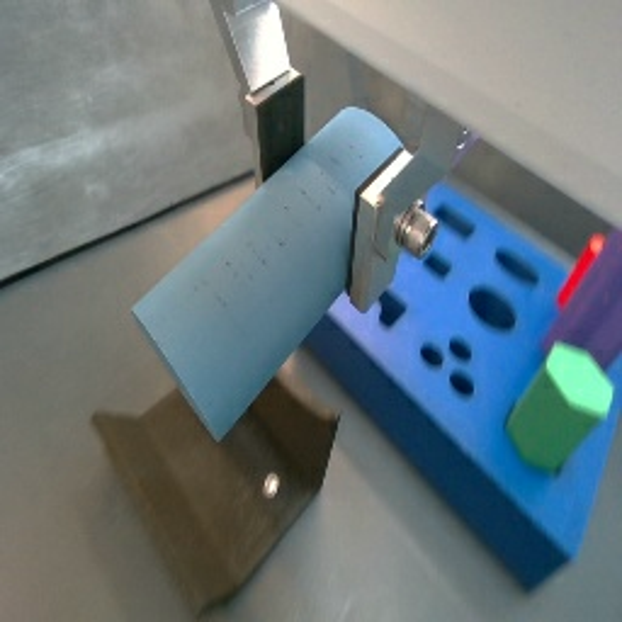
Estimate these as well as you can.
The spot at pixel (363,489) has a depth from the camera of 281 mm.
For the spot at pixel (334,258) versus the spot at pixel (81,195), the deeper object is the spot at pixel (81,195).
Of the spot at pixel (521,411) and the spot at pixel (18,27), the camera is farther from the spot at pixel (18,27).
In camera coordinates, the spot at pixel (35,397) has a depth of 286 mm.
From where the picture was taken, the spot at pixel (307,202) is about 131 mm away.
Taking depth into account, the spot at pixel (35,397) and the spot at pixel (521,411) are 353 mm apart.
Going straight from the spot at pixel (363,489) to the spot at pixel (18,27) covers 440 mm.
